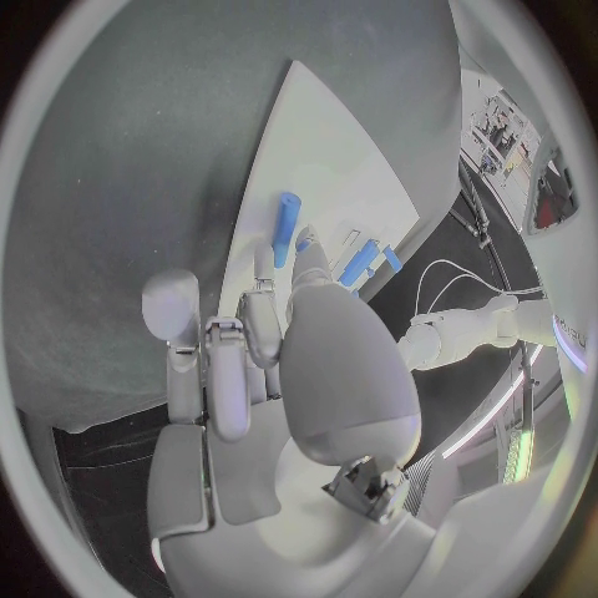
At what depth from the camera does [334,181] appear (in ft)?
0.384

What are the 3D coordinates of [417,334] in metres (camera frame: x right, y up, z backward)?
(0.304, -0.071, -0.339)

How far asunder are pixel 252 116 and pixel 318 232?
10.5cm

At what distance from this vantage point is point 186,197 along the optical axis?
0.074 metres

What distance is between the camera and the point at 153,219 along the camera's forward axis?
6.9 centimetres

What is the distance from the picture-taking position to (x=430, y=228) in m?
0.473

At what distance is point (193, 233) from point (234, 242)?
2.9 cm

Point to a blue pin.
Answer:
(288, 227)

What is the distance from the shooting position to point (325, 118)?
0.076 meters

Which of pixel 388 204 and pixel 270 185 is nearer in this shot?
pixel 270 185

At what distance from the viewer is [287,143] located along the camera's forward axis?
7.9 cm

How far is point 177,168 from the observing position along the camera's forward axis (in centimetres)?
6.0

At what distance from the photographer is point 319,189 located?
0.384ft

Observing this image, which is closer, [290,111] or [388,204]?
[290,111]

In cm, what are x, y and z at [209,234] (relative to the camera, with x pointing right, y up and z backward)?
(-5.5, 3.4, -10.1)

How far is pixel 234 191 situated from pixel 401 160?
0.173 meters

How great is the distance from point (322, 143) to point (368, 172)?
0.209ft

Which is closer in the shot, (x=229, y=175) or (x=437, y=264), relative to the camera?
(x=229, y=175)
